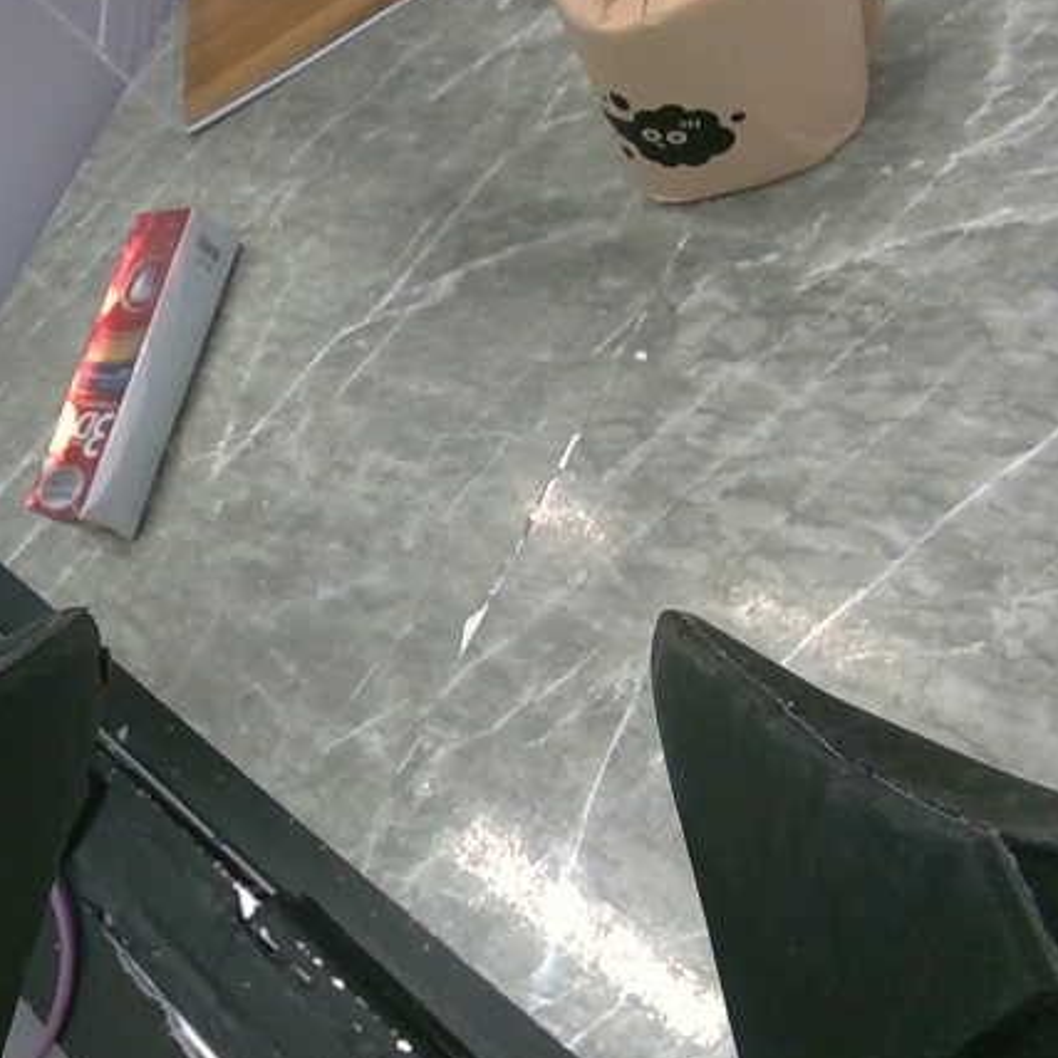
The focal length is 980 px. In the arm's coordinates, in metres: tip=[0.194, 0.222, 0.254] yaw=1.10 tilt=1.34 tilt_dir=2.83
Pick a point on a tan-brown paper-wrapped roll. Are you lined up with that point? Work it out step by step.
Tan-brown paper-wrapped roll: at (722, 35)
Where the gripper would land if lowered vertically: (778, 811)
Error right in the image ≈ 0.041 m (measured parallel to the ground, though from here the point appears left of the landing spot)
Error up in the image ≈ 0.255 m
Image right, in the arm's axes = (cos(yaw), sin(yaw)) = (cos(1.10), sin(1.10)) = (0.454, 0.891)
Image up, in the arm's axes = (-sin(yaw), cos(yaw)) = (-0.891, 0.454)
Move = error right × image right + error up × image up = 0.041 × (0.454, 0.891) + 0.255 × (-0.891, 0.454) = (-0.209, 0.152) m
Goal = tip + move = (0.194, 0.222) + (-0.209, 0.152) = (-0.015, 0.374) m
Length of the move = √((-0.209)² + 0.152²) = 0.258 m
Lined up (within 0.02 m)? 0.258 ≥ 0.02, so no
